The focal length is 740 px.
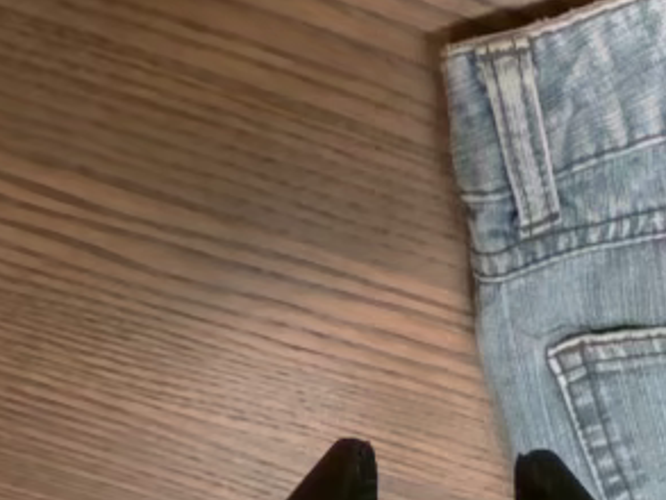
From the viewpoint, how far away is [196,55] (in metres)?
0.202

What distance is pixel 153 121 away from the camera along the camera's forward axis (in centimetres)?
21.1

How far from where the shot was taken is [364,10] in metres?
0.192

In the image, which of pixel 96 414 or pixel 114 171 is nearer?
pixel 114 171

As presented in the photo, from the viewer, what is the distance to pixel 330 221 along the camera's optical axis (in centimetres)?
21.6

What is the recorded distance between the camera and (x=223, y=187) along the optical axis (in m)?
0.216

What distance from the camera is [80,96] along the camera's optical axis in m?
0.210

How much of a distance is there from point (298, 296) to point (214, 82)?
6.6 cm

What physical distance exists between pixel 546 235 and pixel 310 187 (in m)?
0.070

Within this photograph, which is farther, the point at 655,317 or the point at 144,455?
the point at 144,455

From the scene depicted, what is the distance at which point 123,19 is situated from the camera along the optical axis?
201 millimetres

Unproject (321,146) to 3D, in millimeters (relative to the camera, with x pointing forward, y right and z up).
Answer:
(207, -2, 29)

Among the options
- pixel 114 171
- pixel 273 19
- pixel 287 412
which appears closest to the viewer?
pixel 273 19

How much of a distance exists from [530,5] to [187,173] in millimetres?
105

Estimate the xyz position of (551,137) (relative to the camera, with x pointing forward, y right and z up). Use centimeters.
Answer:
(19.8, 6.1, 3.1)

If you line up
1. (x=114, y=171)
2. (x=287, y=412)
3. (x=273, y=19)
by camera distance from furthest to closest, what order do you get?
(x=287, y=412) > (x=114, y=171) > (x=273, y=19)

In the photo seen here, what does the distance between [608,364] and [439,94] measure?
10.0cm

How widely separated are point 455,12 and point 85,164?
0.111m

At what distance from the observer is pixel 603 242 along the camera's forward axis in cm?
20.8

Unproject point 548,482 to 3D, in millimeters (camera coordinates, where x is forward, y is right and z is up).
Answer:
(79, 24, -25)

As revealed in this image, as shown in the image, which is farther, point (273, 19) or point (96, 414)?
point (96, 414)

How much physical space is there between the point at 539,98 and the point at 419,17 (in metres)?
0.039

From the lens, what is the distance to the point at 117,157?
0.708 feet
